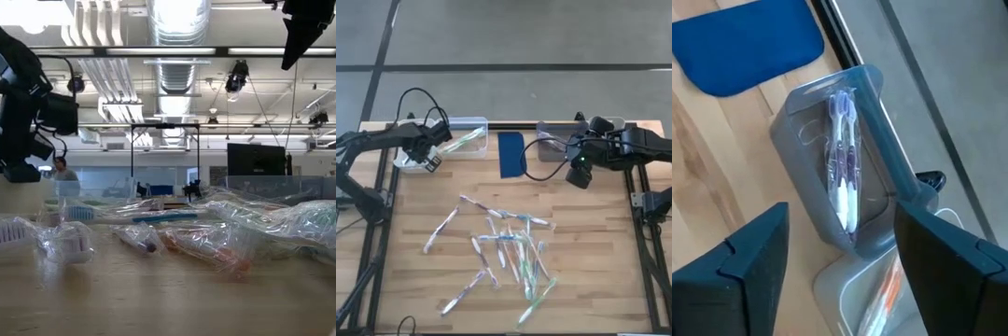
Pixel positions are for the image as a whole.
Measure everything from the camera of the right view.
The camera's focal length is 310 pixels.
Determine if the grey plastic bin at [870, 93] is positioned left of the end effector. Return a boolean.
false
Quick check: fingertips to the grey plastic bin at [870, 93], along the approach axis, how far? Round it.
roughly 0.29 metres
